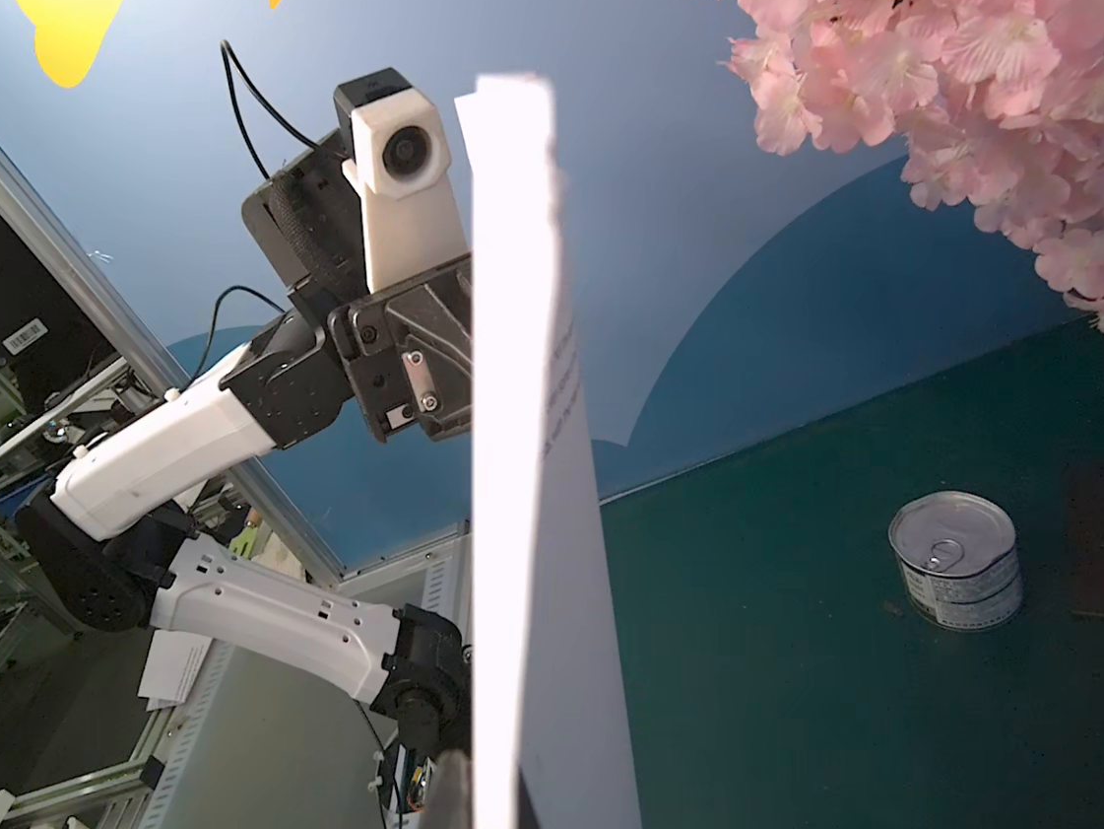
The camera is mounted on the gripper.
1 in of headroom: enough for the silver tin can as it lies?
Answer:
Nope.
